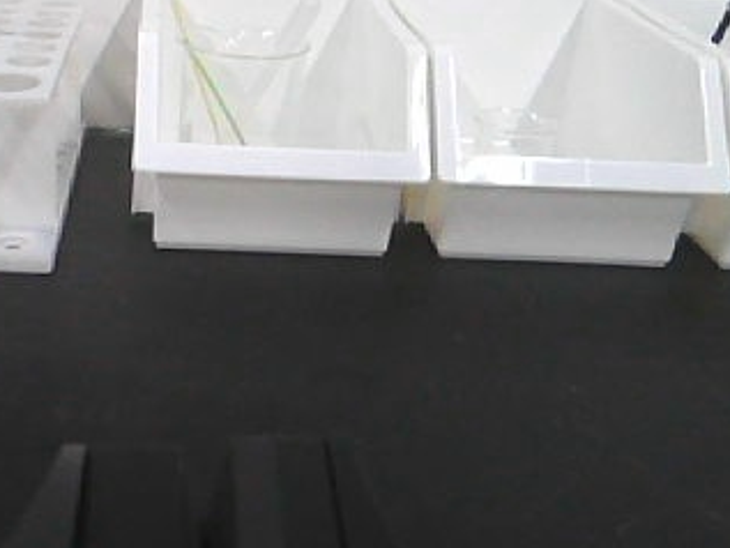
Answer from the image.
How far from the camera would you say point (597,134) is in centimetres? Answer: roughly 76.5 cm
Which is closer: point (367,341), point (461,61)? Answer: point (367,341)
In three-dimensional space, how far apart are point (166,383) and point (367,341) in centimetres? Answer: roughly 10.5 cm
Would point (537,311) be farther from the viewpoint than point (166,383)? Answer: yes
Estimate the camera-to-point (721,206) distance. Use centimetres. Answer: roughly 66.8 cm
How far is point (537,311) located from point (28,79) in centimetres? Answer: roughly 28.7 cm
